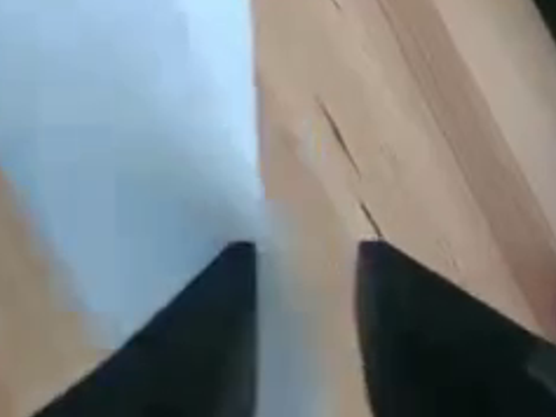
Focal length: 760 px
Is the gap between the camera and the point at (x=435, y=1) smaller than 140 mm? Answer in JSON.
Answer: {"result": false}
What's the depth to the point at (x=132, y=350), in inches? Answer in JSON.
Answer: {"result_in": 2.8}
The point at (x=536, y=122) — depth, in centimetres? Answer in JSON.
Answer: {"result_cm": 33.8}
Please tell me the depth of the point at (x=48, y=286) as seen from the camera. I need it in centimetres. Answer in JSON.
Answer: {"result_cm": 24.1}
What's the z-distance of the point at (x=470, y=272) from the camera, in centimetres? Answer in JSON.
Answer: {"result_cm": 31.3}
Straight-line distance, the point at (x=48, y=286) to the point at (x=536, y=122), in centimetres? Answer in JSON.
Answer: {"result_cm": 21.9}
